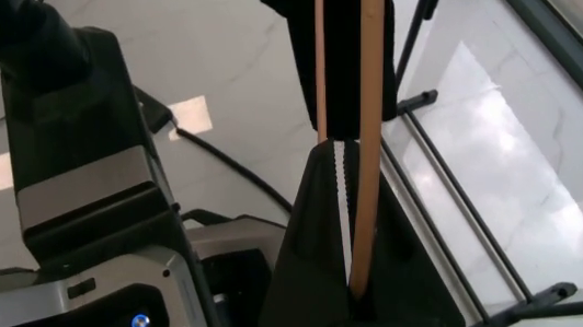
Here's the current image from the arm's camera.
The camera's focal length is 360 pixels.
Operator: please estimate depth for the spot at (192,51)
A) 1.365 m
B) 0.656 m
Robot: A
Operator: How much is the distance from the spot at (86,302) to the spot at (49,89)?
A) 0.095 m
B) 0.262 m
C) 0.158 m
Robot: B
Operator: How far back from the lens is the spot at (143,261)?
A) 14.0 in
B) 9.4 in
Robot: A
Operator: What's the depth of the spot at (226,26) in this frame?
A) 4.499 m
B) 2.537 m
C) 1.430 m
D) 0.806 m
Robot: C
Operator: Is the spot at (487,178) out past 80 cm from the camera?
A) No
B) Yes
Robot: B
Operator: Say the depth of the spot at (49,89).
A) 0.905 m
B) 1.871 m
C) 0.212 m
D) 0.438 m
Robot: D
